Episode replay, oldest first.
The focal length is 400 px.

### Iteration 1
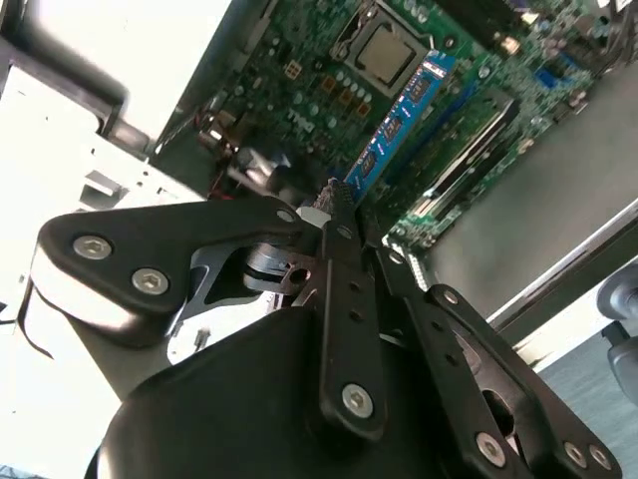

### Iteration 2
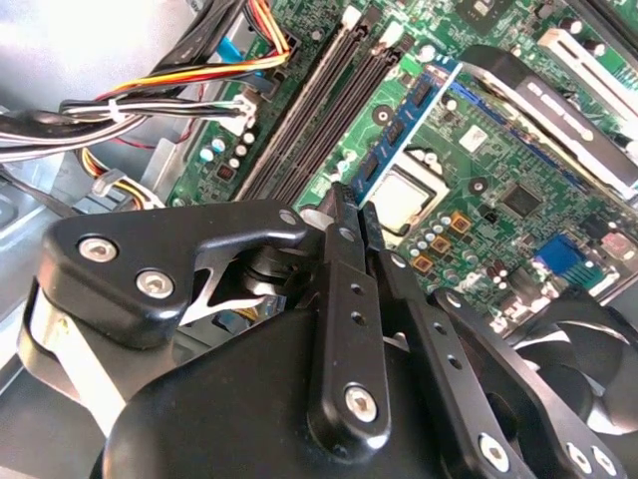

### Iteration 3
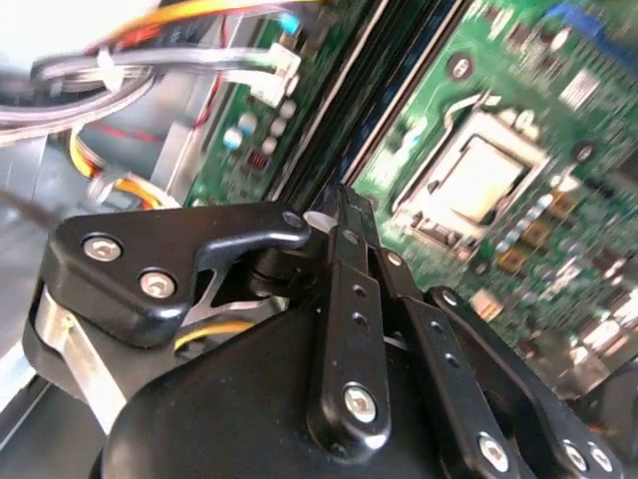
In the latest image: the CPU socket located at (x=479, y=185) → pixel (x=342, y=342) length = 14.3cm
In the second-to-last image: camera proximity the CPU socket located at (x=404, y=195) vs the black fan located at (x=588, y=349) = The black fan
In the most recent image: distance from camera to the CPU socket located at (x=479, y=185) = 19.0cm
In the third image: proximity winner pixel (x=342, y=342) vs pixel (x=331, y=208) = Pixel (x=342, y=342)
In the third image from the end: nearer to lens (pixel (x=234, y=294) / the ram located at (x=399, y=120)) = Pixel (x=234, y=294)
